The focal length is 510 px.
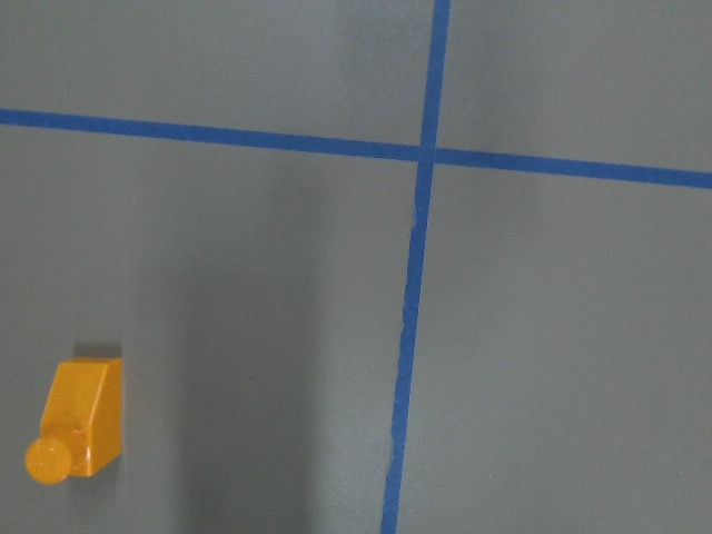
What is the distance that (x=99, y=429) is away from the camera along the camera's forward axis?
309 millimetres

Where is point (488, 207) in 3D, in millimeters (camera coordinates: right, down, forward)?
(84, -37, 328)

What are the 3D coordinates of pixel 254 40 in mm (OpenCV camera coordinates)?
(-66, -143, 328)

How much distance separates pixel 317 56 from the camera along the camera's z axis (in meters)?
0.328

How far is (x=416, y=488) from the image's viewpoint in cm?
33.4

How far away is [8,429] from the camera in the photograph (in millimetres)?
337

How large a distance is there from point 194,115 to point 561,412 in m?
0.303

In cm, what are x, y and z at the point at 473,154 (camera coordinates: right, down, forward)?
(7.4, -7.1, 32.7)

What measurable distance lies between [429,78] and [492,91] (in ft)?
0.132

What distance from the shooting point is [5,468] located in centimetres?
33.7

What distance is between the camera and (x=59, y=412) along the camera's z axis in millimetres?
302

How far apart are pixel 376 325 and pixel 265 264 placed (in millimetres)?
82

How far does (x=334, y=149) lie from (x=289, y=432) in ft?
0.606

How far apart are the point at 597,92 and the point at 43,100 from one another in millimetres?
355

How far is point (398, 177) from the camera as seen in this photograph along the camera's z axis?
32.9 centimetres

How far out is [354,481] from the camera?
13.16 inches

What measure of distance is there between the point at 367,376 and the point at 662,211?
21.5cm

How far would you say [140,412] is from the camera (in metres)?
0.335
